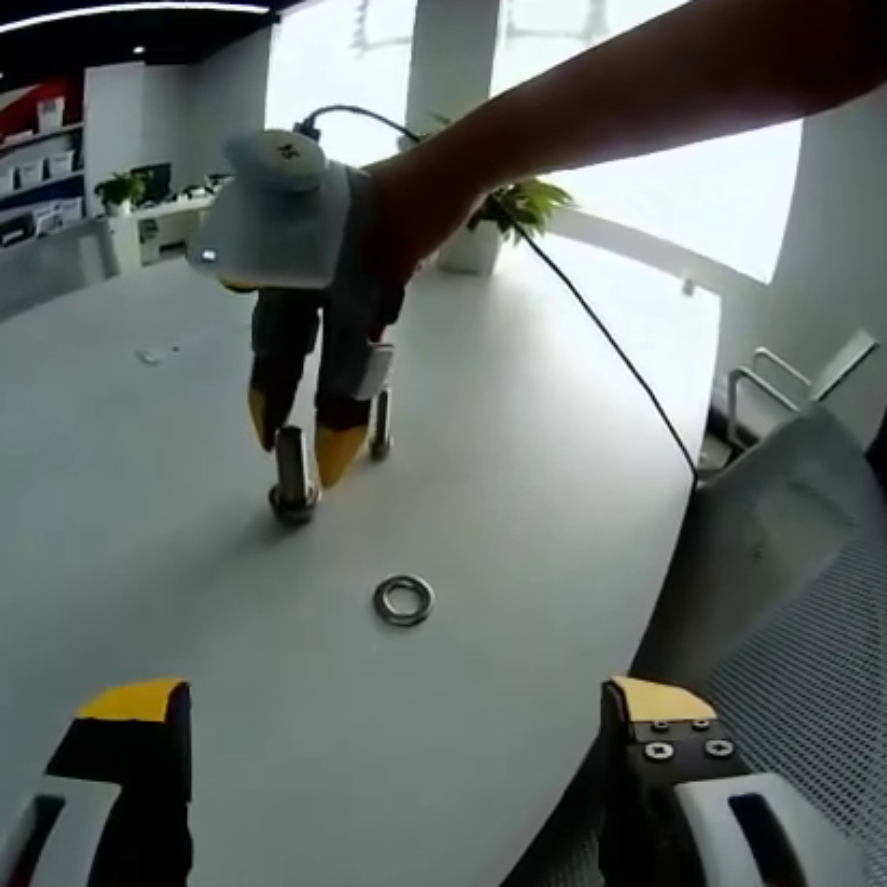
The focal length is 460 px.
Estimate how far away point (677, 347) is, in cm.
69.0
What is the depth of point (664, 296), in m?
1.061
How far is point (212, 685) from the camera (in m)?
0.218
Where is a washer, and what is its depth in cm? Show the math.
Pixel: (401, 597)
Edge pixels: (373, 601), (433, 601)
Apparent size = 433 - 373 = 60 px
Actual size ≈ 3.6 cm
Depth = focal length × actual size / apparent size = 460 × 3.6 / 60 = 27.6 cm
